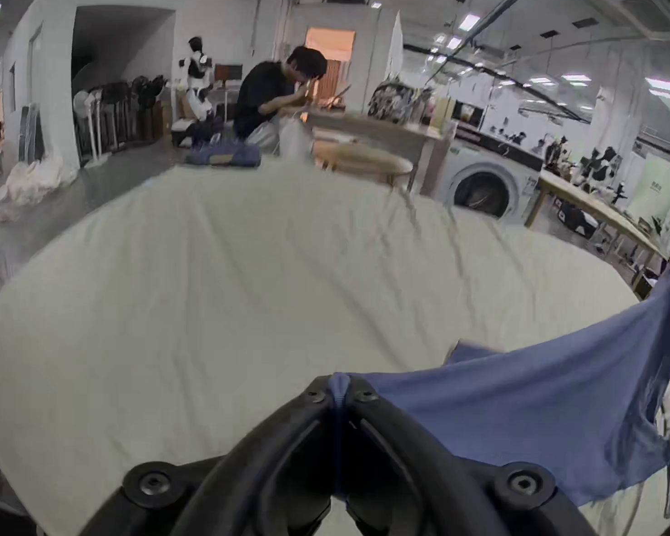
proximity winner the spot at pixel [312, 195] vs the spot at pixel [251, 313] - the spot at pixel [251, 313]
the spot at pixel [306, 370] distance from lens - 314 millimeters
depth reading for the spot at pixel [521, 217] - 1333 millimeters
